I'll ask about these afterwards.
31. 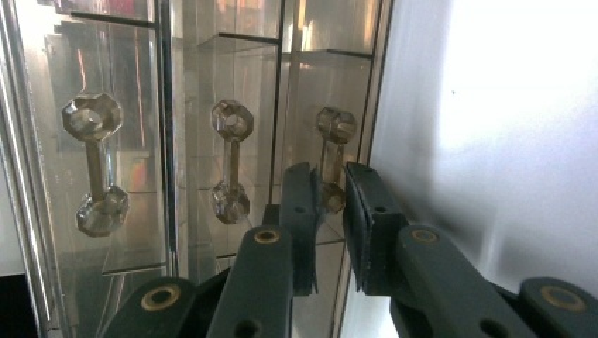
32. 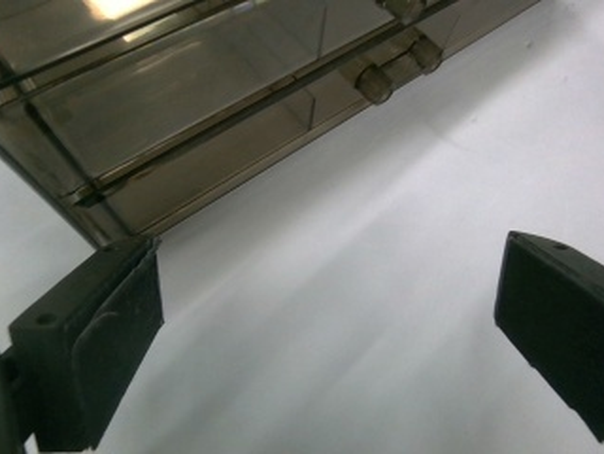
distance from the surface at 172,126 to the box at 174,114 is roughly 4 mm
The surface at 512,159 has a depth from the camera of 161 mm.
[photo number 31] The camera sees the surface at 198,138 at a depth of 90 mm.
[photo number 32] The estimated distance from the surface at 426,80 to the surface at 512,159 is 47 mm.
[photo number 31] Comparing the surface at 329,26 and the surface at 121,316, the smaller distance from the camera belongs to the surface at 121,316.
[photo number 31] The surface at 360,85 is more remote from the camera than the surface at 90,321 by 23 mm.
